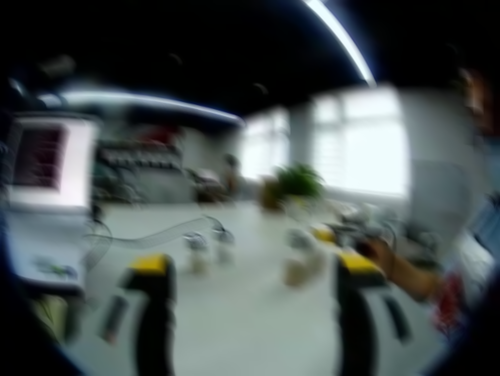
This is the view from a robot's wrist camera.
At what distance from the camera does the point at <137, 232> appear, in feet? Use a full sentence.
Relative to the camera, the point at <137, 232> sits at a depth of 1.6 ft.

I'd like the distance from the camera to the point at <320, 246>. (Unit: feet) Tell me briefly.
The depth of the point at <320, 246> is 1.2 ft.

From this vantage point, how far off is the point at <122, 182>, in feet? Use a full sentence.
The camera's distance to the point at <122, 182> comes out to 8.6 ft.

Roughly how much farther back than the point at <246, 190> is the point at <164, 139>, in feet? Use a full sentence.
Relative to the point at <246, 190>, the point at <164, 139> is further back by 5.0 ft.

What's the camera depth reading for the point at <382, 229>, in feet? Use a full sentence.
In this image, the depth of the point at <382, 229> is roughly 0.9 ft.

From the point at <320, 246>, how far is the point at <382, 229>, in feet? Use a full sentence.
A string stretched from the point at <320, 246> to the point at <382, 229> would measure 0.5 ft.

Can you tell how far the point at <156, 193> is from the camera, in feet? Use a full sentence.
Along the camera's viewing axis, the point at <156, 193> is 4.4 ft out.

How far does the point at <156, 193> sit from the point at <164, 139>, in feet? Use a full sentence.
The actual distance between the point at <164, 139> and the point at <156, 193> is close to 13.2 ft.

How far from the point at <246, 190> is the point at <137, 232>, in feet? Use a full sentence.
The Euclidean distance from the point at <137, 232> to the point at <246, 190> measures 8.2 ft.

